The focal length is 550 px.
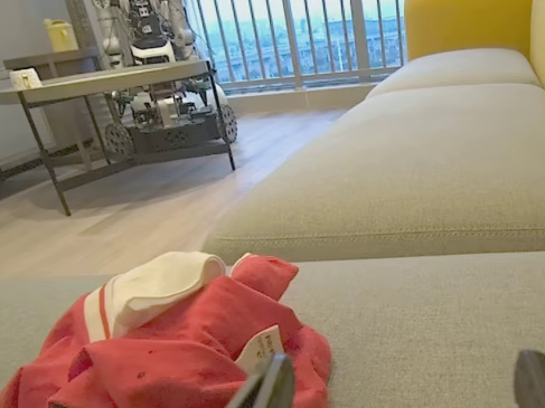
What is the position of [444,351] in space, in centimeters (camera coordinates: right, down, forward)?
(10.1, 8.6, 31.0)

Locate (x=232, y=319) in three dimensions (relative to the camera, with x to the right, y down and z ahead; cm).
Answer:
(-2.0, 5.5, 27.2)

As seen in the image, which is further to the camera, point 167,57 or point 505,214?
point 167,57

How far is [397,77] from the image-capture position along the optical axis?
212.1 cm

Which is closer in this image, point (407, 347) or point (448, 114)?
point (407, 347)

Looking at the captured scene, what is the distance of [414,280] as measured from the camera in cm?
42.4

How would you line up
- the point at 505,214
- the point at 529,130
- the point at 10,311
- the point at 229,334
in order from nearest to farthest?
1. the point at 229,334
2. the point at 10,311
3. the point at 505,214
4. the point at 529,130

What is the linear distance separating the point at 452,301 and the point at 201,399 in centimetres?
20.5

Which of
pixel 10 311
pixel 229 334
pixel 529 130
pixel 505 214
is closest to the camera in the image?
pixel 229 334

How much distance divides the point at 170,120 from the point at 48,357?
3.08 m

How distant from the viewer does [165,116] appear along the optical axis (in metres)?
3.34

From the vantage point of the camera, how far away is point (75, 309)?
1.131ft

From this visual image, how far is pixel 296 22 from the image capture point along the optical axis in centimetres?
429.5

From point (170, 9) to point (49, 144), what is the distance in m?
0.92

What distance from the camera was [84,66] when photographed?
3452 mm

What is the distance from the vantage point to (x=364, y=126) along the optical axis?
115.1cm

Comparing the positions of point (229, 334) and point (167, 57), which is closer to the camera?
point (229, 334)

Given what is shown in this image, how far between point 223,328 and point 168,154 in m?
2.71

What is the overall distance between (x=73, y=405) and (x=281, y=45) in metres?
4.31

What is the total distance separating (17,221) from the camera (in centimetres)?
245.9

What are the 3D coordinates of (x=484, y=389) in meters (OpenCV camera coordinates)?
(0.111, 0.097, 0.270)

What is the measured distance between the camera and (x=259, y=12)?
4375mm

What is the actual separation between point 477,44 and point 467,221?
240.5 centimetres
